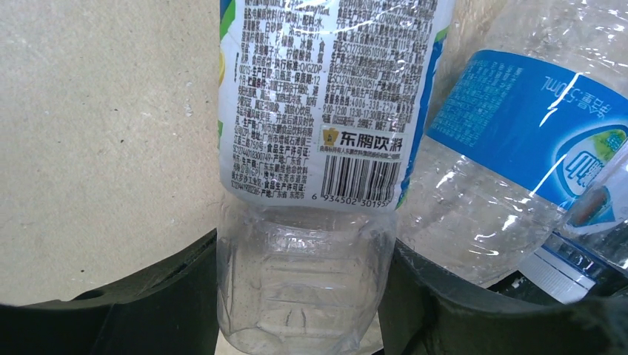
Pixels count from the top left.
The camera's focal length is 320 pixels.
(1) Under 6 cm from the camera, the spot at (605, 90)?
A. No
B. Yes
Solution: A
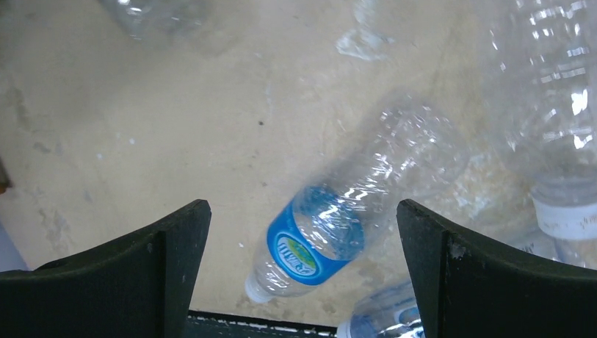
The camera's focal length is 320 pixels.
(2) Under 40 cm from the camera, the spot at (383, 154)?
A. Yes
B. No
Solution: A
